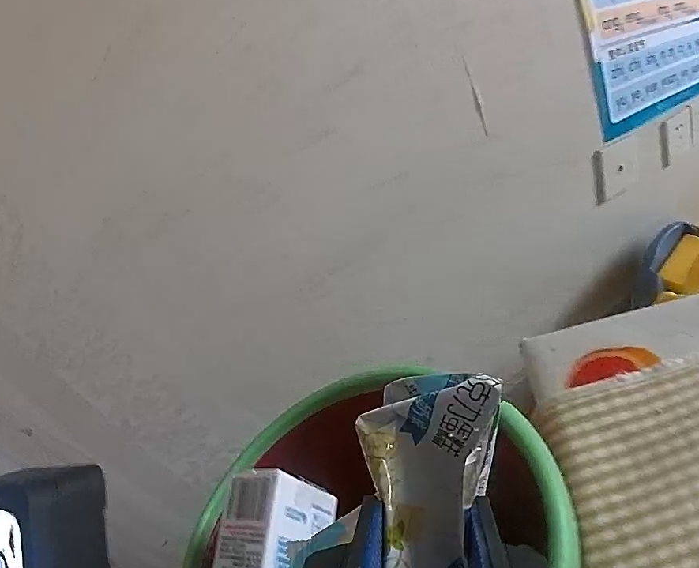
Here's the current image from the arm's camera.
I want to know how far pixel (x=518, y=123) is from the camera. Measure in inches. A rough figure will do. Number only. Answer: 21
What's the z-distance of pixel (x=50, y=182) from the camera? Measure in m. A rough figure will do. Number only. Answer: 0.36
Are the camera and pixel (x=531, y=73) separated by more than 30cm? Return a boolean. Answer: true
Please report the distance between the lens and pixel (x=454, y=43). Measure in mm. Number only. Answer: 459
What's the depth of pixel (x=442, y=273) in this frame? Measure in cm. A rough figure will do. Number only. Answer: 58
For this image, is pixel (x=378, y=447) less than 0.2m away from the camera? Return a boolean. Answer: true
